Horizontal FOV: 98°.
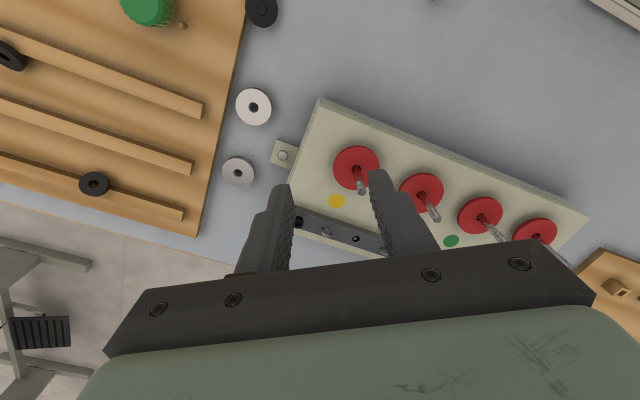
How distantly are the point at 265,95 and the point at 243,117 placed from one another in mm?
27

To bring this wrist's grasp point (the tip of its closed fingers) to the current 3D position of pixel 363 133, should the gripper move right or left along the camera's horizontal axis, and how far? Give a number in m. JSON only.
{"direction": "right", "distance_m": 0.028}

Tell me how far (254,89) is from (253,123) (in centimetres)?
2.8

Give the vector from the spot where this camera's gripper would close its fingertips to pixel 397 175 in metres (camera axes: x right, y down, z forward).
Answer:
(0.059, -0.016, 0.070)

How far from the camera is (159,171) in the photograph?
0.262 m

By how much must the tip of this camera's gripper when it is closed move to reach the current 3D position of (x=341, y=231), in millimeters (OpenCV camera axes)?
(13, 33, 89)

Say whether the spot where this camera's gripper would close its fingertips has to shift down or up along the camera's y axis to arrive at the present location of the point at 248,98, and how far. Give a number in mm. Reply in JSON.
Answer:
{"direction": "up", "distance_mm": 79}

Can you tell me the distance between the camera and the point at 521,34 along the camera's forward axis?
215mm

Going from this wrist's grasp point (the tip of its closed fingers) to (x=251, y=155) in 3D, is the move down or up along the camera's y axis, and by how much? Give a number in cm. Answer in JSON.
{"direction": "up", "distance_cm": 3.7}

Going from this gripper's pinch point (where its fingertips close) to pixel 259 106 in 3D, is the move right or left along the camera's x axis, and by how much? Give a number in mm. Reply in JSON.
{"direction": "left", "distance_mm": 57}

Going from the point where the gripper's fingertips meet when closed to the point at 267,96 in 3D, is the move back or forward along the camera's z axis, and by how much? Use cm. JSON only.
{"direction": "forward", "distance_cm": 7.1}

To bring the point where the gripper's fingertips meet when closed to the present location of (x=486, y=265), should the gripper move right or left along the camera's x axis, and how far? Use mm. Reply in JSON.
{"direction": "right", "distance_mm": 34}

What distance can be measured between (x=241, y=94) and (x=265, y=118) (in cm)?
2.6

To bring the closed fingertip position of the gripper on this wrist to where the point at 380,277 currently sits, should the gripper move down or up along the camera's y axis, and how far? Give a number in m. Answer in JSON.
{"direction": "down", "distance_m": 0.024}

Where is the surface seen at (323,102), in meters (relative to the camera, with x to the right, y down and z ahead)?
(0.003, -0.076, 0.218)

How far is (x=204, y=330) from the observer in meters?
0.066

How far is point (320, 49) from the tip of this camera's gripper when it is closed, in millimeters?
127

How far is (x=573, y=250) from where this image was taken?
320mm

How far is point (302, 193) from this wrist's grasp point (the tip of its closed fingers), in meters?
0.082

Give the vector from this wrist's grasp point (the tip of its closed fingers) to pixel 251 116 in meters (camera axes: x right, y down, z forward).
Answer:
(-0.065, -0.066, 0.074)
